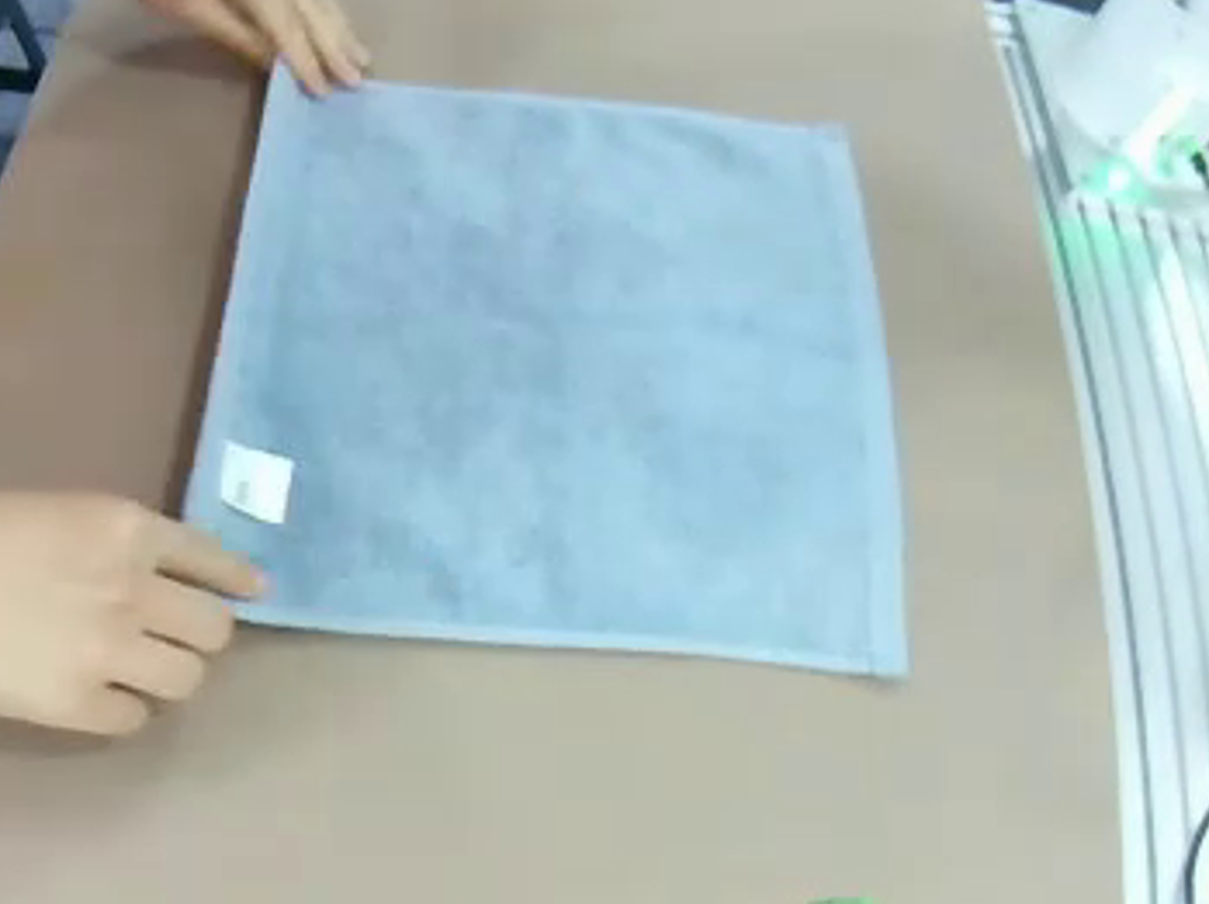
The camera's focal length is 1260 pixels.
Q1. Grasp planning: width of the cloth seen at (556, 368) (inches)? Answer in JSON.
A1. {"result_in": 13.3}

Q2. Find the distance between the cloth seen at (556, 368) and the camera. In inches, please. Answer in JSON.
A2. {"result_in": 24.0}

